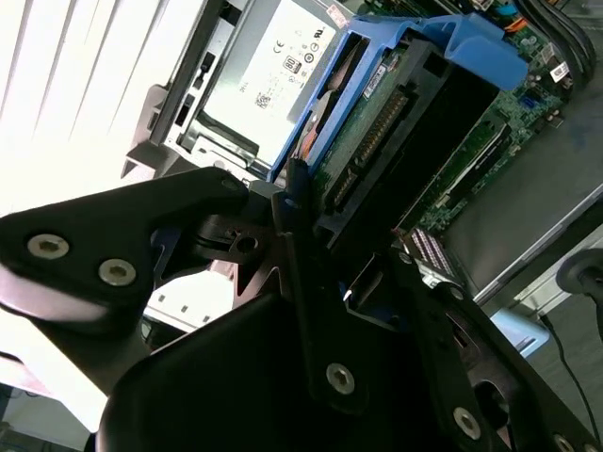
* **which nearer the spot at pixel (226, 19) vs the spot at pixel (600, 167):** the spot at pixel (226, 19)
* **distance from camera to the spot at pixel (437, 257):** 44.0 cm
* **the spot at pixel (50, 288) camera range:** 6.3 cm
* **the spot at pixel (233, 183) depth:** 11.4 cm
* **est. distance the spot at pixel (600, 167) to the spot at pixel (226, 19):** 34.0 cm
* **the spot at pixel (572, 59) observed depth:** 33.0 cm
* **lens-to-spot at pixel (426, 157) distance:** 10.7 cm
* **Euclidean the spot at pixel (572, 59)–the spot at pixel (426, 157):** 32.9 cm
